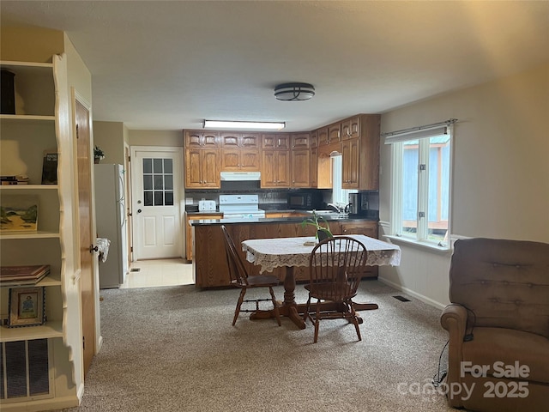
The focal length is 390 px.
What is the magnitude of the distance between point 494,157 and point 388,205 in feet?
5.90

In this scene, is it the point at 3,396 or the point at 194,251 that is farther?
the point at 194,251

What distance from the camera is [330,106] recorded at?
4.61 metres

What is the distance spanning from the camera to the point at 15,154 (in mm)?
2279

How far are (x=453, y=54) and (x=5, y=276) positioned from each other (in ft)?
10.1

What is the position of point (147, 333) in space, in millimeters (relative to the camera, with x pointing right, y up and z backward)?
(-1162, -1162, -3586)

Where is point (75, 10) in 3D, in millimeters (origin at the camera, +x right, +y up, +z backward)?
(-1019, 1001, -2018)

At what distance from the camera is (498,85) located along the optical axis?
11.2ft

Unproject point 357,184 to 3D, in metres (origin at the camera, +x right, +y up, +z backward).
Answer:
(1.13, 0.30, -5.37)

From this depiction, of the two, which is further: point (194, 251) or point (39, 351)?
point (194, 251)

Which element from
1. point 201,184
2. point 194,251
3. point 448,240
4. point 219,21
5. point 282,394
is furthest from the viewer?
point 201,184

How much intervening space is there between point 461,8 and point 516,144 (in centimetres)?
173

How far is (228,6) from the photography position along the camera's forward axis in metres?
1.95

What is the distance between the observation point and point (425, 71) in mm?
3166

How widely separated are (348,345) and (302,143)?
4473mm

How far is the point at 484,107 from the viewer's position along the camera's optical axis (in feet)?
11.8

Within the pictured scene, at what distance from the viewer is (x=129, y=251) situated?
6.40 metres

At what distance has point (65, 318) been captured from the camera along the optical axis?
2.14m

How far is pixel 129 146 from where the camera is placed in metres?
6.70

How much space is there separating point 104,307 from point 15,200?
2.39 meters

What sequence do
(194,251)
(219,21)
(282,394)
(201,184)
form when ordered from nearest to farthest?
(219,21) < (282,394) < (194,251) < (201,184)

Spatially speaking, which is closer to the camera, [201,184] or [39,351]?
[39,351]

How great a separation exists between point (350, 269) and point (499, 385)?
5.23ft
